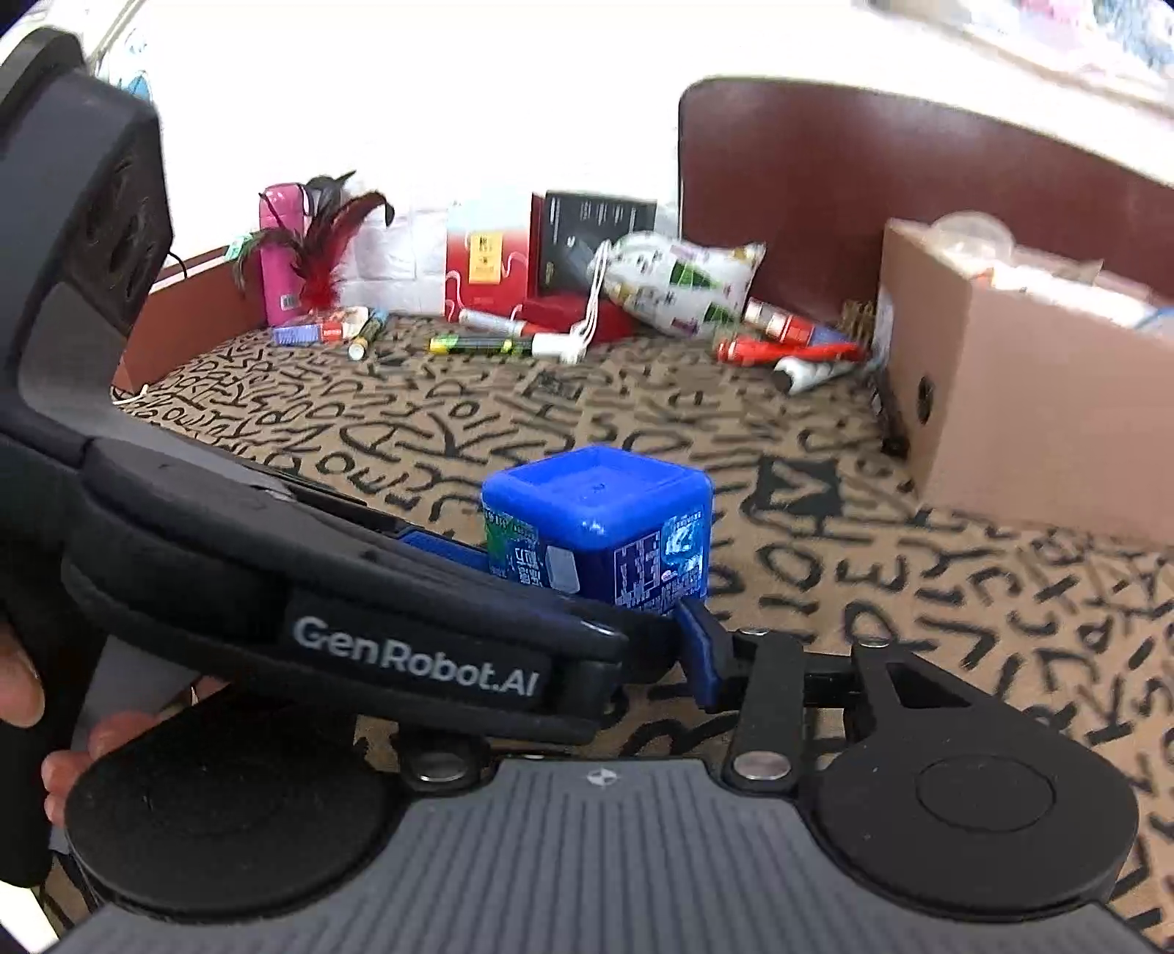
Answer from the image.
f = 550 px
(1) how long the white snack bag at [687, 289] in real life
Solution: 0.124 meters
